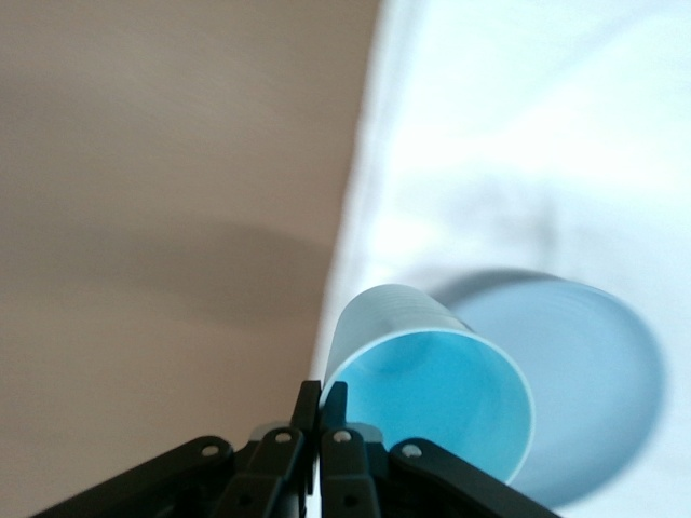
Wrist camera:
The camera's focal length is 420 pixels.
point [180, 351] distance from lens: 313 mm
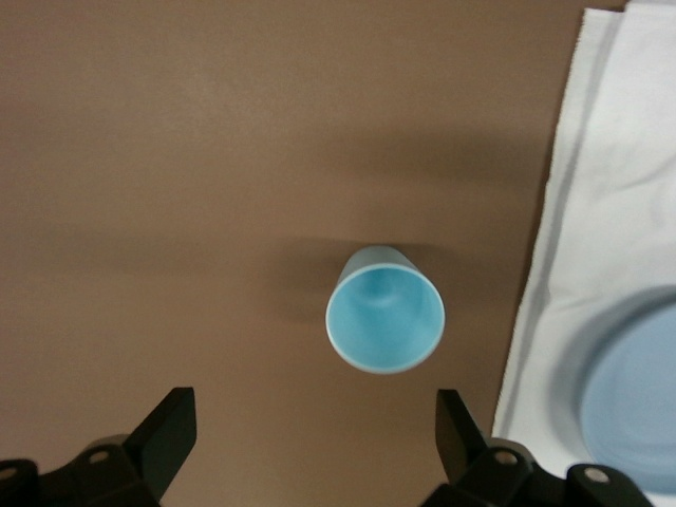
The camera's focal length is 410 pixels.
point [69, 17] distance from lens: 287 mm
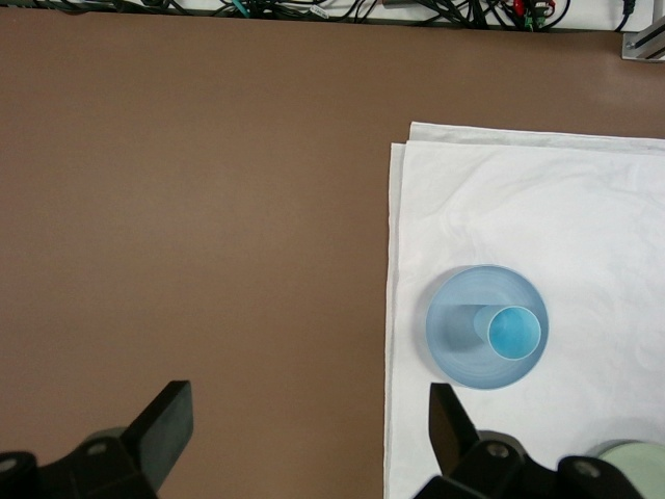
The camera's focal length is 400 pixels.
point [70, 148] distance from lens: 645 mm
